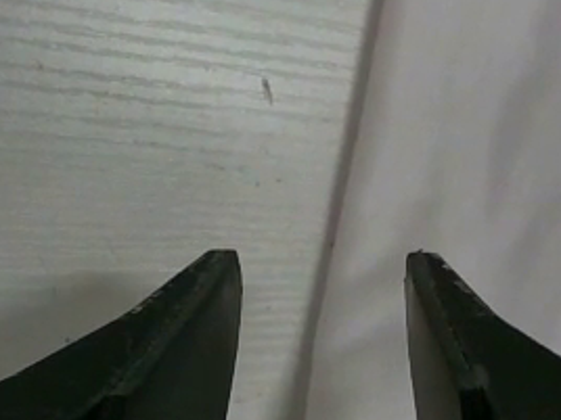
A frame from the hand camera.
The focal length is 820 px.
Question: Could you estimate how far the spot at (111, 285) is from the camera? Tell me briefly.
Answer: 17.3 centimetres, roughly.

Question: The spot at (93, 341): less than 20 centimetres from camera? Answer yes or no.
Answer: yes

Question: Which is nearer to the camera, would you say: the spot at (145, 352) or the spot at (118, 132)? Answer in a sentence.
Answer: Pretty sure it's the spot at (145, 352).

